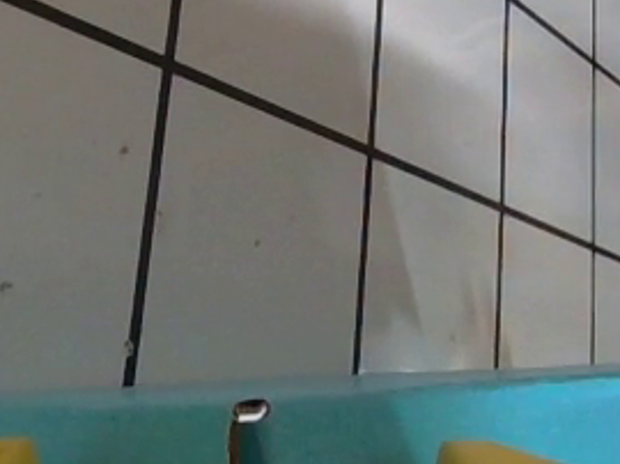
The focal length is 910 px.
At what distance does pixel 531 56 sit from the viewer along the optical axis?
1.433 feet

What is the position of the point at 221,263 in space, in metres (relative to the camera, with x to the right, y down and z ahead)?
(-0.026, 0.009, 0.266)

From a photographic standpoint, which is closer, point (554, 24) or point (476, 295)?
point (476, 295)

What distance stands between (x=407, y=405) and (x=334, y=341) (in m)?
0.206

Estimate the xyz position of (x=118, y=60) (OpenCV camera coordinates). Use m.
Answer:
(-0.051, -0.046, 0.237)

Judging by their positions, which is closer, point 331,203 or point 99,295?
point 99,295

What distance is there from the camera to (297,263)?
11.54 inches

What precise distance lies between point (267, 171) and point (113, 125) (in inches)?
2.46

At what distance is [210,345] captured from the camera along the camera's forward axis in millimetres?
261

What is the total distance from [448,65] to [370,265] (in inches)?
3.96

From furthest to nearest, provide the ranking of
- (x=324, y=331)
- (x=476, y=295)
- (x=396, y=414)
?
(x=476, y=295), (x=324, y=331), (x=396, y=414)

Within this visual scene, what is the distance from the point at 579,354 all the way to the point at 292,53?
0.244 metres

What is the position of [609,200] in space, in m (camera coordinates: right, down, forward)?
(0.159, -0.018, 0.503)

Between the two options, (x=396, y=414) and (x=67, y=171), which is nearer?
(x=396, y=414)

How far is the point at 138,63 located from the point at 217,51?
32 mm

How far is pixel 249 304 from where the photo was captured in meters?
0.274

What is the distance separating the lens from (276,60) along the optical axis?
0.289 m

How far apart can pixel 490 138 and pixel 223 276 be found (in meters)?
0.177

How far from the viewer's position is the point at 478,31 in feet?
1.301

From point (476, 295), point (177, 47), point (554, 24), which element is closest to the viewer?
point (177, 47)

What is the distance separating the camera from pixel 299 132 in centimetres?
29.7

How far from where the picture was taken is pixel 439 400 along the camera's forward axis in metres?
0.106

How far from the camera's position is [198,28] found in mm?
261
